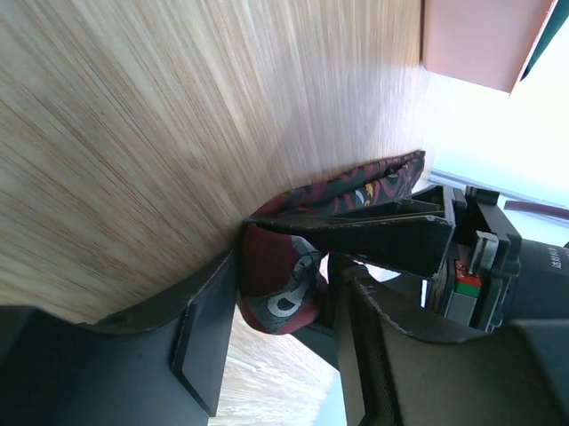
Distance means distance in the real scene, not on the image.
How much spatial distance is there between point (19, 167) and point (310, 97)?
0.407 ft

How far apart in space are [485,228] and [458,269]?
0.078 feet

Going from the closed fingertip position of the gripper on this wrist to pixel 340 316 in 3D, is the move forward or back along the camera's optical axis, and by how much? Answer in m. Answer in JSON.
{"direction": "back", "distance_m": 0.032}

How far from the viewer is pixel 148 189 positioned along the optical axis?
3.89 inches

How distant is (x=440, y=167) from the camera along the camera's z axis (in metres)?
0.818

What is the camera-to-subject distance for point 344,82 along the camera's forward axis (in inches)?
7.54

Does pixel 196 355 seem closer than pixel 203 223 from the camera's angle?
Yes

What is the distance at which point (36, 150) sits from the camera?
70 millimetres

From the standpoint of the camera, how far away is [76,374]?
0.139 ft

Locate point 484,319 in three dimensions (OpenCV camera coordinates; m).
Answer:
(0.068, 0.037, 0.119)

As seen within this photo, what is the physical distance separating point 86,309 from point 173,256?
1.24 inches

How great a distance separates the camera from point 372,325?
7.7 centimetres

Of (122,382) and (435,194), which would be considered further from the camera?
(435,194)

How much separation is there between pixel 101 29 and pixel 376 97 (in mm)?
211

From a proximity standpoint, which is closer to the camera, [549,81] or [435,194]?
[435,194]

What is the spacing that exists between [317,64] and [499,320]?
12.9cm

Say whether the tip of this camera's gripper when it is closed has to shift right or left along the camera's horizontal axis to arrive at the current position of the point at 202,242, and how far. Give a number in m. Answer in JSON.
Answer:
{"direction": "left", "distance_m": 0.028}

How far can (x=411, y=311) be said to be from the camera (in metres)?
0.081

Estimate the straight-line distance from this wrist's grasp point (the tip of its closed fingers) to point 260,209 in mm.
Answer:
24

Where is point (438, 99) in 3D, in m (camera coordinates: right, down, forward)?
(0.225, -0.167, 0.510)

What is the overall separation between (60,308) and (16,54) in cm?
6.0

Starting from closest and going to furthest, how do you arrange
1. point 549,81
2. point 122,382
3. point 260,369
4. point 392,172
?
1. point 122,382
2. point 260,369
3. point 392,172
4. point 549,81

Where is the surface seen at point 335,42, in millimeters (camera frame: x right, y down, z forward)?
(24, -81, 165)

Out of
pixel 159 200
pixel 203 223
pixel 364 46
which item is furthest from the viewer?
pixel 364 46

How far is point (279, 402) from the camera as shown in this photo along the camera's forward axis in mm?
328

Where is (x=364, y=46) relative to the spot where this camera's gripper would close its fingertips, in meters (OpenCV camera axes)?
(0.047, -0.113, 0.048)

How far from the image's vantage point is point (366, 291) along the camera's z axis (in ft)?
0.310
